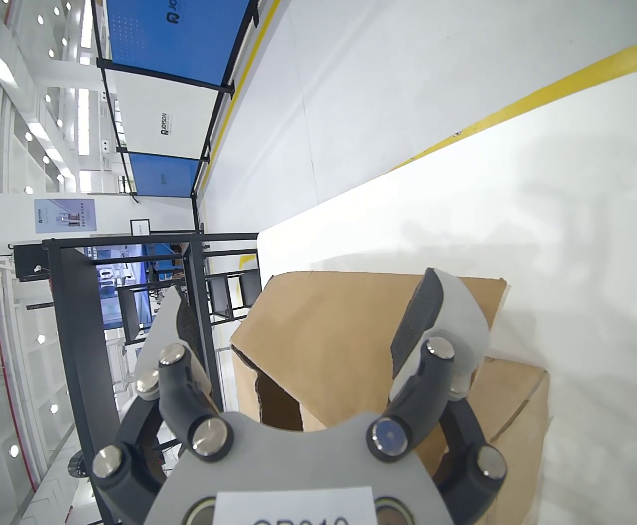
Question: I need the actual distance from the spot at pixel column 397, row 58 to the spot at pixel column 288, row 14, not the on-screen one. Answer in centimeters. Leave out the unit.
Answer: 114.4

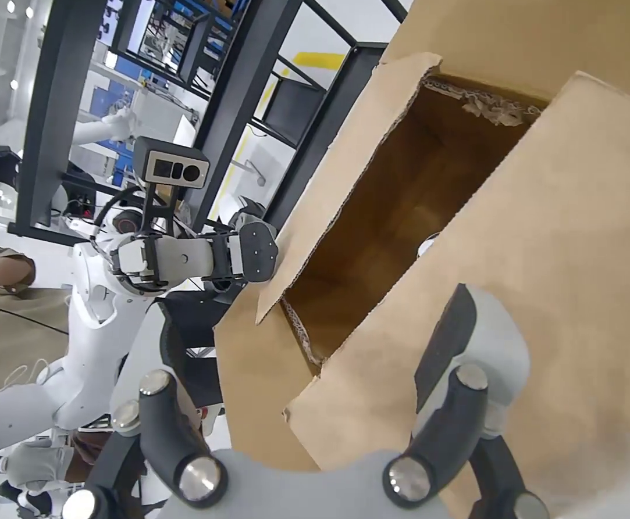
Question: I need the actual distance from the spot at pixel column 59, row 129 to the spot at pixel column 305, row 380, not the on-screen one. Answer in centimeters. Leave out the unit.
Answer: 71.9

